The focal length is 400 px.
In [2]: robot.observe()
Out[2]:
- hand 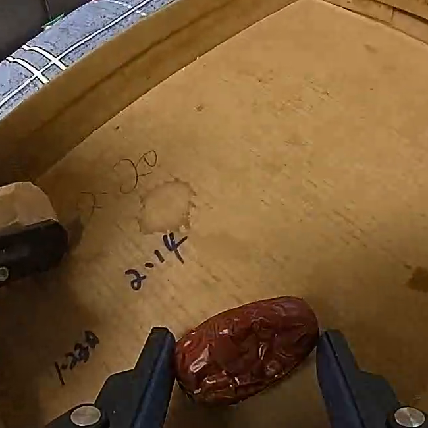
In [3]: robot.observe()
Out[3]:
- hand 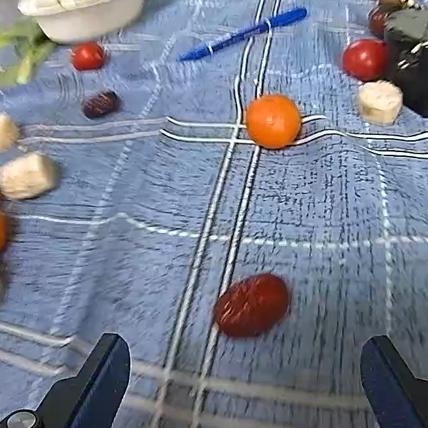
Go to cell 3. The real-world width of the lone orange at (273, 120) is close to 3 cm.
